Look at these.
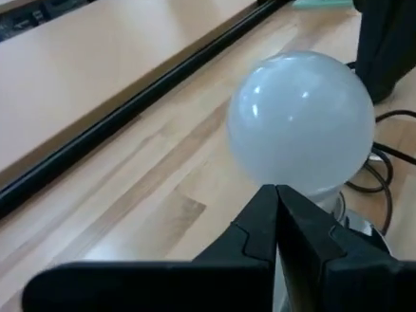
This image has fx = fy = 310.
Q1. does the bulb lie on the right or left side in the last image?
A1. right

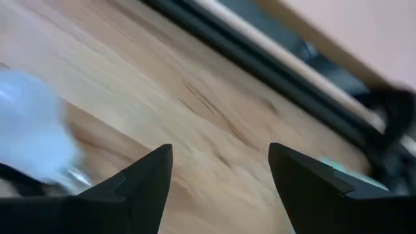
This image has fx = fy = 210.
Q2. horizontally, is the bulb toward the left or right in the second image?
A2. left

